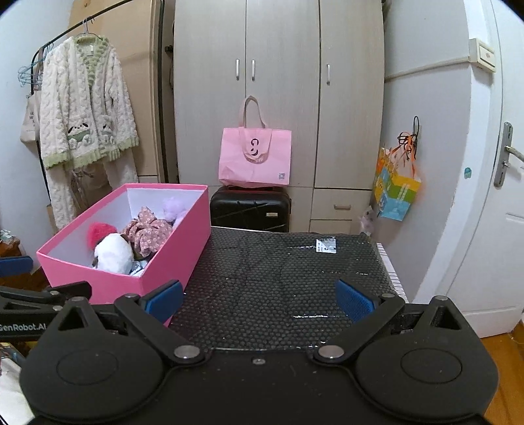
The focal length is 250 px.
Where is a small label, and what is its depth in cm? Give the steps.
Pixel: (325, 245)
Opposite edges: (315, 245), (336, 245)
Size in the image = 336 − 315 = 21 px
True size ≈ 4.3 cm
Distance from the camera = focal length × true size / size in the image = 250 × 4.3 / 21 = 51.2 cm
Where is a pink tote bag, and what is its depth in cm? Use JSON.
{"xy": [253, 157], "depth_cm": 105.9}
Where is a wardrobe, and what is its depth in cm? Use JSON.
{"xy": [278, 98], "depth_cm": 103.8}
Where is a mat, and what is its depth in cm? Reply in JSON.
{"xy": [278, 278], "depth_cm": 41.0}
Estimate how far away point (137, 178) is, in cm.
133.0
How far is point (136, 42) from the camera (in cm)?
93.8
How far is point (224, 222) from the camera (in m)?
1.091
